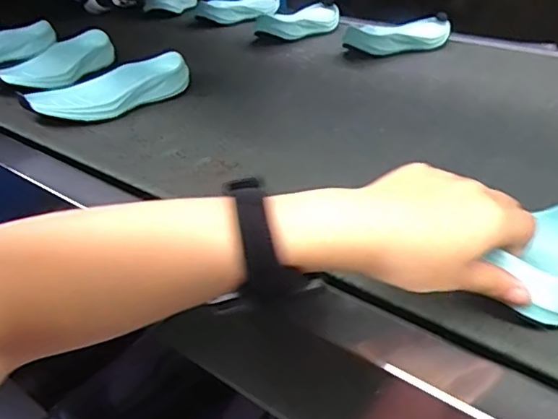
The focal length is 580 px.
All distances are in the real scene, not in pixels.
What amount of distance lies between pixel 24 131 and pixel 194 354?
0.40m

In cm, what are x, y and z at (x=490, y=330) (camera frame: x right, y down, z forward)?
(12.9, 7.4, 35.2)

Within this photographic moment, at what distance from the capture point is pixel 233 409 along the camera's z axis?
836 millimetres

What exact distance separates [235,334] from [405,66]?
48.6 centimetres

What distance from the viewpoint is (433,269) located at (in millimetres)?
310

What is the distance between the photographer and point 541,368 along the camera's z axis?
1.072 feet

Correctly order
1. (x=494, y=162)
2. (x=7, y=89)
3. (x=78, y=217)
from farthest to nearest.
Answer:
(x=7, y=89) > (x=494, y=162) > (x=78, y=217)

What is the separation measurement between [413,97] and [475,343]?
0.46 m

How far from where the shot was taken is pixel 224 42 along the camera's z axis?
1.01 m

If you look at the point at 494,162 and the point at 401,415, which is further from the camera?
the point at 401,415

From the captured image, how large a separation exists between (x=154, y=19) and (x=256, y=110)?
59.5 centimetres

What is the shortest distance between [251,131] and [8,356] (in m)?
0.39

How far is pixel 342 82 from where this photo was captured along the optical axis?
0.79m

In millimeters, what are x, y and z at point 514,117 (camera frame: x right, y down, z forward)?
(273, -107, 666)

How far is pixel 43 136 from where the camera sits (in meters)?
0.72

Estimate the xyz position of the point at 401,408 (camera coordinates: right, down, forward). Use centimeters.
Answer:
(14.9, 24.3, 70.2)

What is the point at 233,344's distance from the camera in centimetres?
88.7

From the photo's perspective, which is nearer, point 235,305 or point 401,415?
point 235,305

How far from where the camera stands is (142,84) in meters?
0.71

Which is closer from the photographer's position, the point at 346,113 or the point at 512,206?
the point at 512,206

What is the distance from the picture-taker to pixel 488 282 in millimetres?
322

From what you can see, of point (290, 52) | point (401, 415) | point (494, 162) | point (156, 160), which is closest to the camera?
point (494, 162)

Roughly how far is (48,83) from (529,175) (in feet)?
2.06
